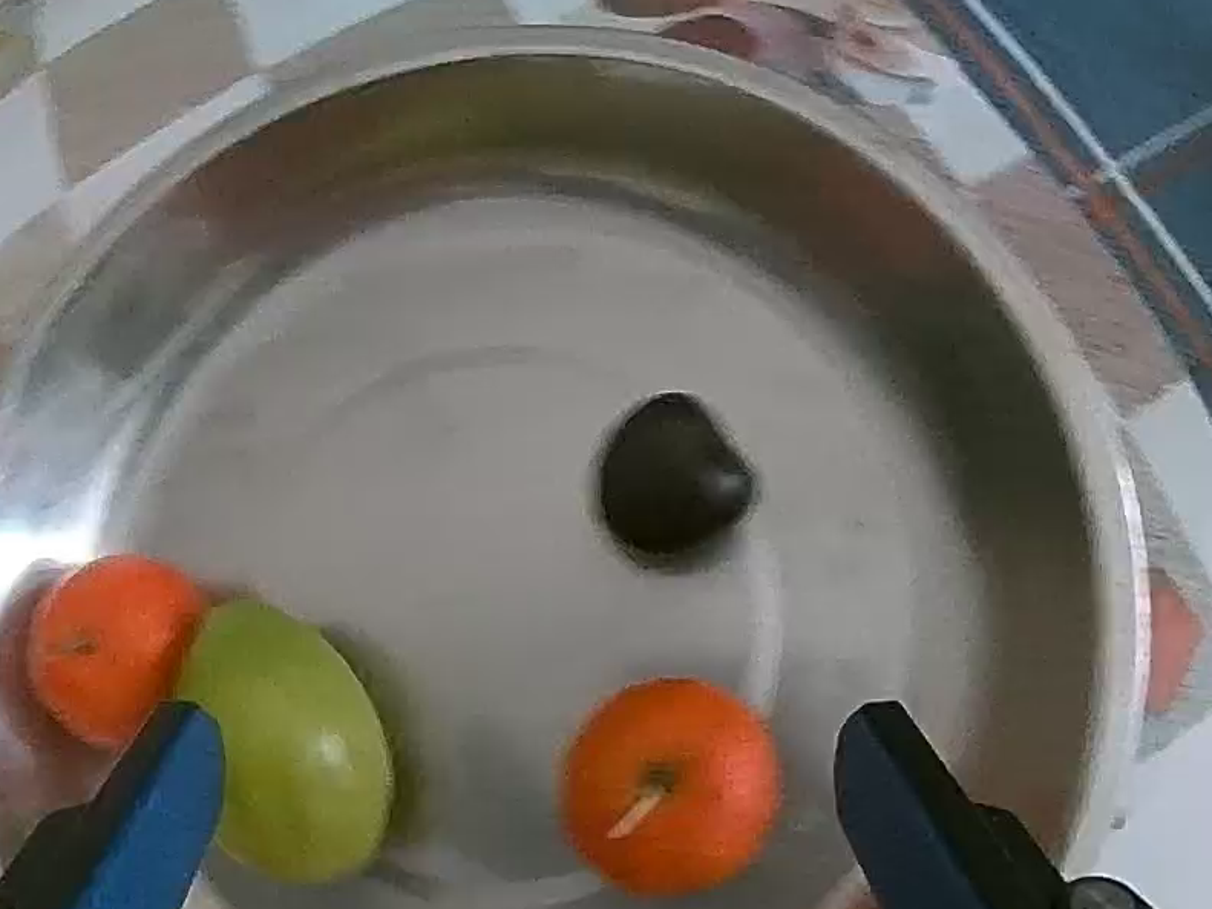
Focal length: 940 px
Does the dark fruit alone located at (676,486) measure narrower than 0.05 m?
Answer: yes
To end up at the dark fruit alone, should the metal plate located at (336,370) be nudged left or right?
Answer: right
